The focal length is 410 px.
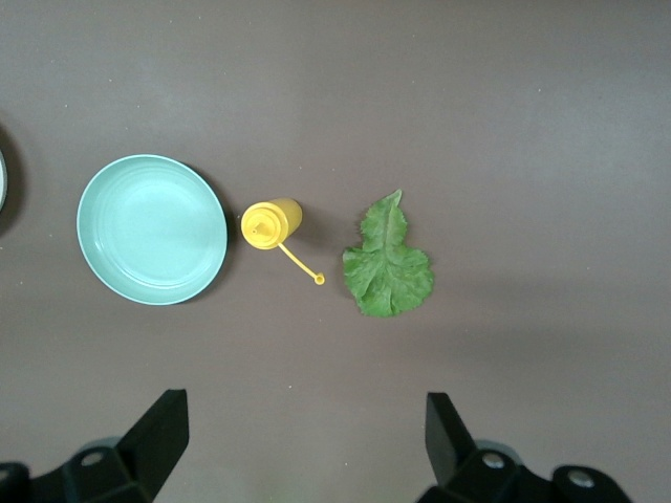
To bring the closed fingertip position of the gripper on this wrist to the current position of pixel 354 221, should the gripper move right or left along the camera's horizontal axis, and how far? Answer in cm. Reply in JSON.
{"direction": "right", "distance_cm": 3.3}

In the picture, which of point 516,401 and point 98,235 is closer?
point 98,235

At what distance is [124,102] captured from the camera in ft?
1.713

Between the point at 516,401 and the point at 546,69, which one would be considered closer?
the point at 546,69

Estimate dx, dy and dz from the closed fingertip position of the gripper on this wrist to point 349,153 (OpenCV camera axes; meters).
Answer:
(0.026, -0.189, 0.362)

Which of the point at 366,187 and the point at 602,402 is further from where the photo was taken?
the point at 602,402

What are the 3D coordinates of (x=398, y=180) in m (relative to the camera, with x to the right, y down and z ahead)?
(0.079, -0.095, 0.531)

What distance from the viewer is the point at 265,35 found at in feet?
1.645

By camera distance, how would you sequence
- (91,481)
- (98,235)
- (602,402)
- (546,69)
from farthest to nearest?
1. (602,402)
2. (98,235)
3. (546,69)
4. (91,481)

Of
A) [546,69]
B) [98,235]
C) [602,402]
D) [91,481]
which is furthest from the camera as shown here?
[602,402]

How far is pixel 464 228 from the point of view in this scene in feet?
1.770

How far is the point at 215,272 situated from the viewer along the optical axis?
0.534 m

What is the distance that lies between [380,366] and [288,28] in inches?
18.25

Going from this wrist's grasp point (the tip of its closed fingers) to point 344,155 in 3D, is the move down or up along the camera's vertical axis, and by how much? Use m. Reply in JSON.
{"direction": "up", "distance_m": 0.186}

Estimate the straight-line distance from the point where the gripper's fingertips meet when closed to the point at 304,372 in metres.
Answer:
0.439

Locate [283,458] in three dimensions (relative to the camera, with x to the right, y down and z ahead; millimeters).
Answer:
(-83, 313, 616)

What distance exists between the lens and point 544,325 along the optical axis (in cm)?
56.1

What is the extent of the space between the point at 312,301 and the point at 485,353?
10.05 inches

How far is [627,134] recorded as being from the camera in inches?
20.09

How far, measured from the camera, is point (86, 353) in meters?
0.591

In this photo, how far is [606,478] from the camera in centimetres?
9.7

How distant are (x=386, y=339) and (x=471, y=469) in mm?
477

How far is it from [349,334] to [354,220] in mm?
162

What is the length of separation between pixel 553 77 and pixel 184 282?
0.546 metres

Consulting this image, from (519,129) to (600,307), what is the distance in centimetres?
26.9

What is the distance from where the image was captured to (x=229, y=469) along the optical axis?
24.52 inches

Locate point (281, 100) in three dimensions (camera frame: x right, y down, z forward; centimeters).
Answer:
(-7.2, -19.5, 51.5)
